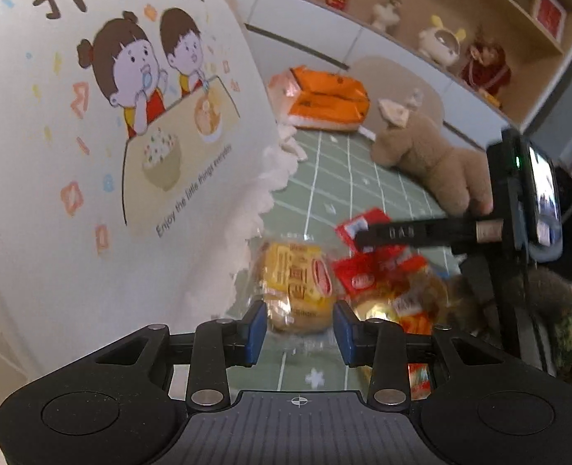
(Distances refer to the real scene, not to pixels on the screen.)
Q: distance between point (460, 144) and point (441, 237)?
50.0 inches
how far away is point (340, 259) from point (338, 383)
4.9 inches
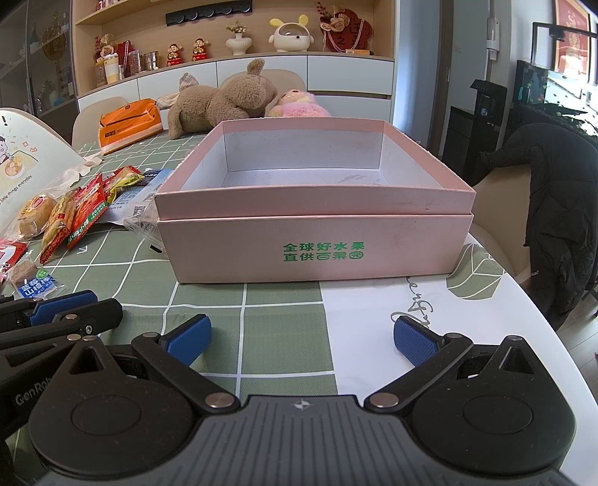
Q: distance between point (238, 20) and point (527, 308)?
66.9 inches
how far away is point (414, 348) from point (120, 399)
4.5 inches
